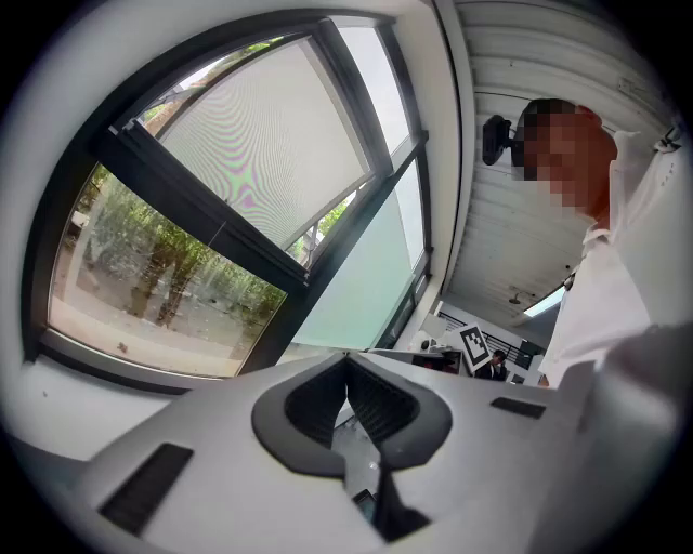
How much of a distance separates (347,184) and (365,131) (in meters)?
0.310

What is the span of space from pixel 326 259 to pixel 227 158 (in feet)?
2.031

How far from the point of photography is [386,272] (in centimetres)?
157.1

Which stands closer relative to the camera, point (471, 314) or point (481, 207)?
point (481, 207)

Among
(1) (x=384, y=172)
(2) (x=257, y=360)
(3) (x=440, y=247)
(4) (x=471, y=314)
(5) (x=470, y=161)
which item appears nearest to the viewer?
(2) (x=257, y=360)

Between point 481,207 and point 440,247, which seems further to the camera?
point 440,247

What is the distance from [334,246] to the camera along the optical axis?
755mm

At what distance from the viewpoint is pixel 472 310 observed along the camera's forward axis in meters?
3.607

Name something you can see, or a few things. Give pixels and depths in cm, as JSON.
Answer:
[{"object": "roller blind", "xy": [261, 142], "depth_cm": 53.4}]

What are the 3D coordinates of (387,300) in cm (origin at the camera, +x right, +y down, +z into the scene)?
(49.7, 30.3, 190.3)

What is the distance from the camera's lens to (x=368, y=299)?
150.4cm

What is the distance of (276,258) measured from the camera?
0.568 m

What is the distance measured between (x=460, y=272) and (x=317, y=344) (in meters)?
3.240

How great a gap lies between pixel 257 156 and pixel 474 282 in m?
3.992

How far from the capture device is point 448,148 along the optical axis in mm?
1053

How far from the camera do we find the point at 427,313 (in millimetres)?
2916

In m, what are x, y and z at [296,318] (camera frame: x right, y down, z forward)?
(-0.226, 0.201, 0.718)

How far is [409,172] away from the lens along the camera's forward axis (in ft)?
4.109
